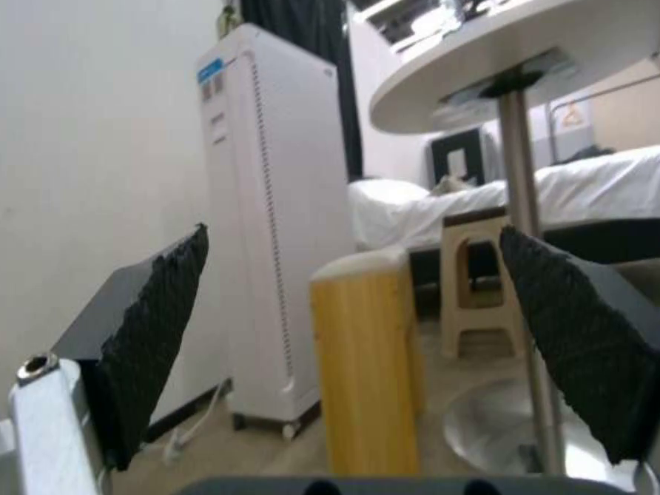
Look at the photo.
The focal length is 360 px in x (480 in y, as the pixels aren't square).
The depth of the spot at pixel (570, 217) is 144cm.
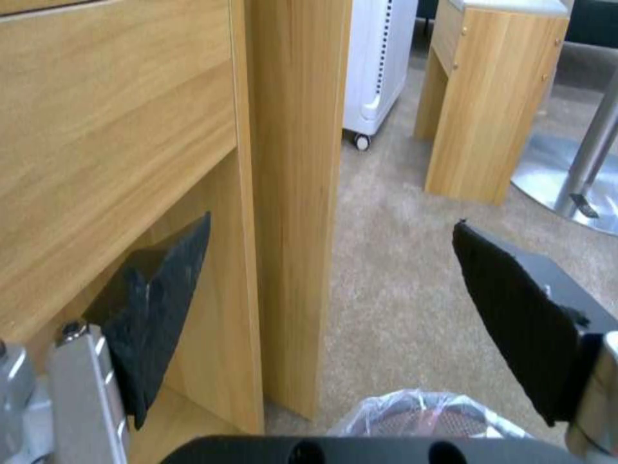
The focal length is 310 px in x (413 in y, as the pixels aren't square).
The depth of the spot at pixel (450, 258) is 81cm.
